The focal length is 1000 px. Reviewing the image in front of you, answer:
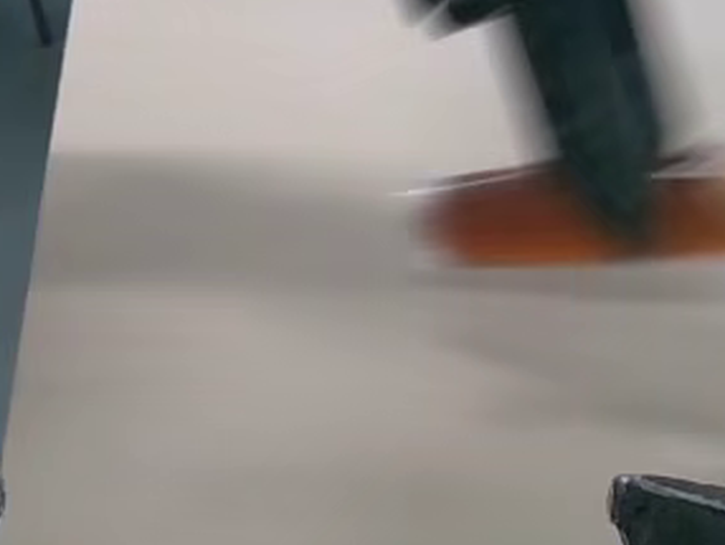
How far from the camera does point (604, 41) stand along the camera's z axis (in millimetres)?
264

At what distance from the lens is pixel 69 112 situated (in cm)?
39.8

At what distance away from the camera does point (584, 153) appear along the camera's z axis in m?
0.27

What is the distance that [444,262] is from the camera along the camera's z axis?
0.33m

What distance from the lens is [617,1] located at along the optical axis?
10.38 inches

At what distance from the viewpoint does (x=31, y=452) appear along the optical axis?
251 mm

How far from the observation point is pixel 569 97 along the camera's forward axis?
268 mm

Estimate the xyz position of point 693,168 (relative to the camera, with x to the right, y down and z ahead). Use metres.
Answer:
(0.084, -0.026, 0.275)

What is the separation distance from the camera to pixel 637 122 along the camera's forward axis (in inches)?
10.62

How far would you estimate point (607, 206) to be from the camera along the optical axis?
0.902 feet
